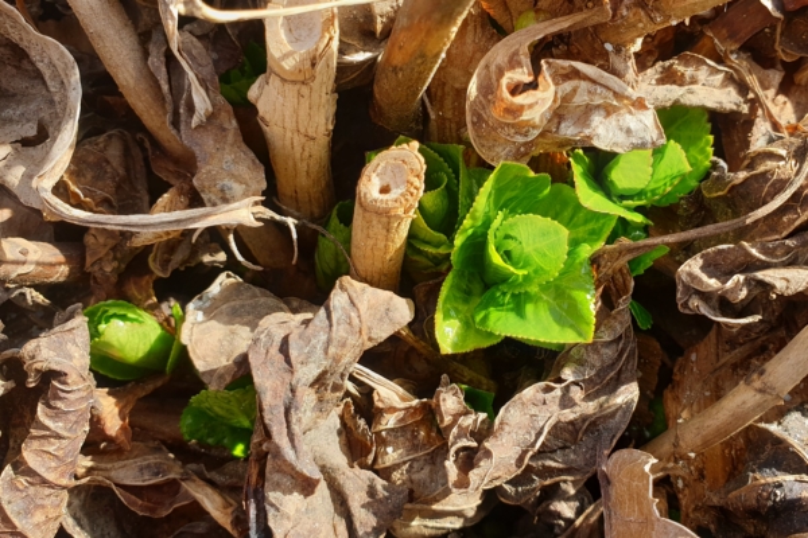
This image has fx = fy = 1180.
**Question:** Range to the green leaf rosette at (521, 265), in centimeters? Format: JSON
**Answer:** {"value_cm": 28.8}

**Question:** Using depth, how far is the curled dry leaf at (560, 420) from the pale tan stem at (385, 214), in centimeters? Format: JSON
**Answer:** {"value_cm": 6.6}

**Question:** Please estimate how far the spot at (221, 347) lies from the green leaf rosette at (521, 265). I need it in centimeters. Format: JSON
**Answer:** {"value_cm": 7.7}

